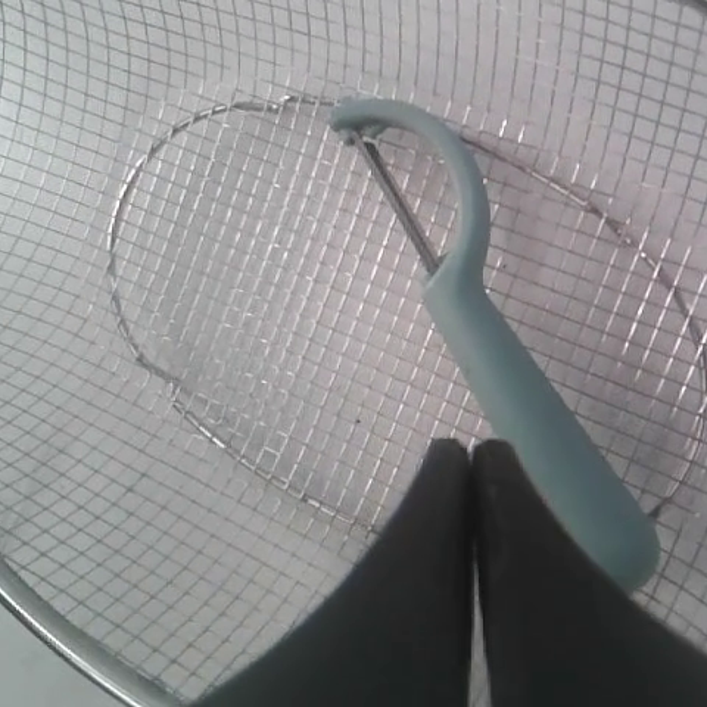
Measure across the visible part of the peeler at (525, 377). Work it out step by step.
Real span ≈ 15.5 cm
Edges: (379, 98), (636, 587)
Apparent span = √((636 − 379)² + (587 − 98)²) = 552 px
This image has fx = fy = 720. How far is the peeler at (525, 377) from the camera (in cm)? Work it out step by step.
Depth = focal length × real span ÷ apparent span = 720 × 15.5 ÷ 552 = 20.2 cm
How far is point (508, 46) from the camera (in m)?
0.21
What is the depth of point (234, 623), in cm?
23.6
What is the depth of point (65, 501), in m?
0.26
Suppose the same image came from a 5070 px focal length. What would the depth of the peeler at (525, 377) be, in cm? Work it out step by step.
Depth = focal length × real span ÷ apparent span = 5070 × 15.5 ÷ 552 = 142.4 cm
